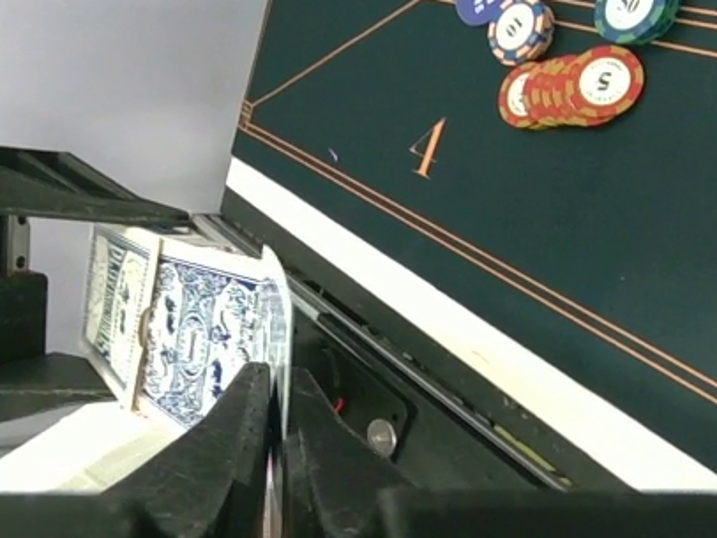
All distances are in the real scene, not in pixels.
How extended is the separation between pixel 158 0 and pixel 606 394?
21.18 inches

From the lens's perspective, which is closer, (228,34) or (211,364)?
(211,364)

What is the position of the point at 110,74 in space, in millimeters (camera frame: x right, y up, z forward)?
(-244, 191, 667)

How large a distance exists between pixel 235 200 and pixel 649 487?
48.9 centimetres

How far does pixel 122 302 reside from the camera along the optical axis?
0.266 m

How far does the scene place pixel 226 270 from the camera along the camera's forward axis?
0.696 feet

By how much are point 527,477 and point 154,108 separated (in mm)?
506

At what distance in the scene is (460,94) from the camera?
0.501m

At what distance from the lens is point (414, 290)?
20.86 inches

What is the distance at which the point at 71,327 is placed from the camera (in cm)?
74.9

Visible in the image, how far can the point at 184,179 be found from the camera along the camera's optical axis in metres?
0.759

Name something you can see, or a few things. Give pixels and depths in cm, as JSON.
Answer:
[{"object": "outermost blue-backed card", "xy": [212, 330], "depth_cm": 21.4}]

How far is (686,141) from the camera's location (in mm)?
384

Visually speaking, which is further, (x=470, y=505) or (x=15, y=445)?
(x=15, y=445)

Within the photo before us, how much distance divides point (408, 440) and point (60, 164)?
337mm

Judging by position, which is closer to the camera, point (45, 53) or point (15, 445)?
point (45, 53)

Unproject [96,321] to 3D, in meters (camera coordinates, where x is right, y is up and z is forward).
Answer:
(-0.113, -0.023, 0.290)

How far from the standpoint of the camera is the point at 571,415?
1.405ft
